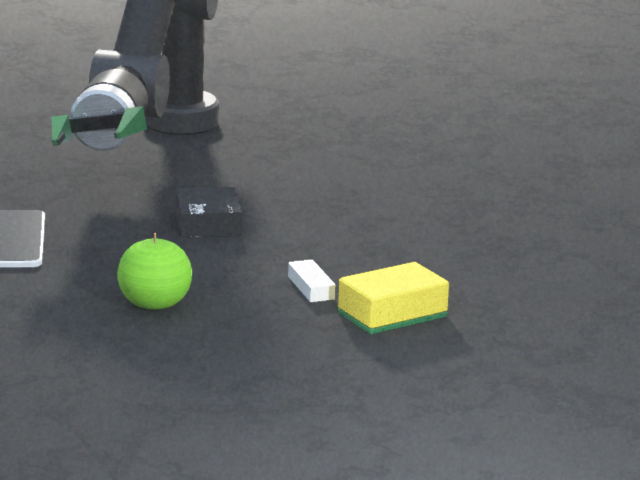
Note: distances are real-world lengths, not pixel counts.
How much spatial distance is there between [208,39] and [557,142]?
63.9cm

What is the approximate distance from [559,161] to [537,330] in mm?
534

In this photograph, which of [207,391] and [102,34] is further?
[102,34]

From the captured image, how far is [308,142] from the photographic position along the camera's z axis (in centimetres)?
263.6

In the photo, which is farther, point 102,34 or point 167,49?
point 102,34

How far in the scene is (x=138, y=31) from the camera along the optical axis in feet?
8.027

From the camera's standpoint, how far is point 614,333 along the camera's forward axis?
2.109 metres

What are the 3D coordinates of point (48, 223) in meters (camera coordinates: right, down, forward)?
(-0.312, -0.019, 2.342)

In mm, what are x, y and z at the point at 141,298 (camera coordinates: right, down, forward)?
(-183, 60, 2096)

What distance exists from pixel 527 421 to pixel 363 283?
0.898ft

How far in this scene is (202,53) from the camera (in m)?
2.643

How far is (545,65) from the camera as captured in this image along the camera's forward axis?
2992 mm

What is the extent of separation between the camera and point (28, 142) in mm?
2599

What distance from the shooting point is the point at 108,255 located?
2.259 meters

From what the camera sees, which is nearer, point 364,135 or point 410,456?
point 410,456

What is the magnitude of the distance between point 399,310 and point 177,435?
33.0 cm

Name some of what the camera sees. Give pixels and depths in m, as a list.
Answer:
- sponge [393,297]: 2.084 m

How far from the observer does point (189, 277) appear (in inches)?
83.19
